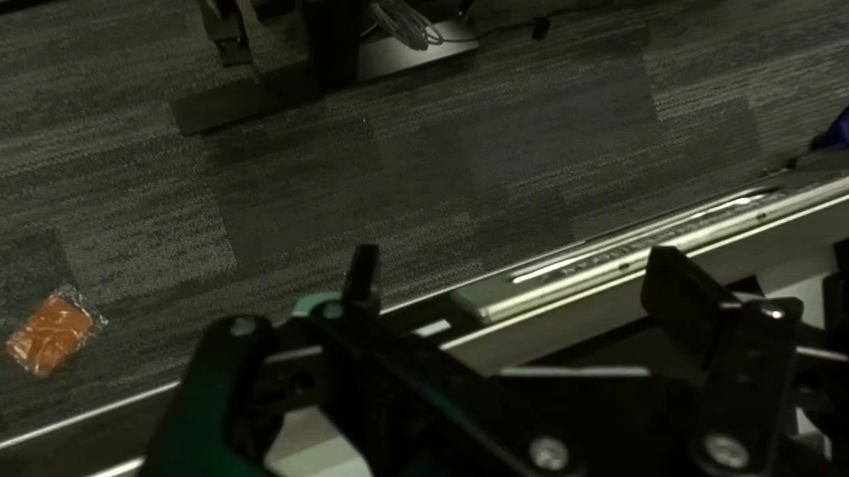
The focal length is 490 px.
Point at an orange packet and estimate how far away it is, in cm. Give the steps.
Position in the image: (51, 334)
Endpoints: (20, 365), (86, 301)
Span in pixels = sqrt((86 - 20)**2 + (365 - 301)**2) = 92 px
Physical span ~ 19.1 cm
Distance from the camera = focal length * physical span / span in pixels = 490 * 19.1 / 92 = 101.7 cm
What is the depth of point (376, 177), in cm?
115.6
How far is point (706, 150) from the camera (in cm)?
128.2
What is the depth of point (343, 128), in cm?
114.1
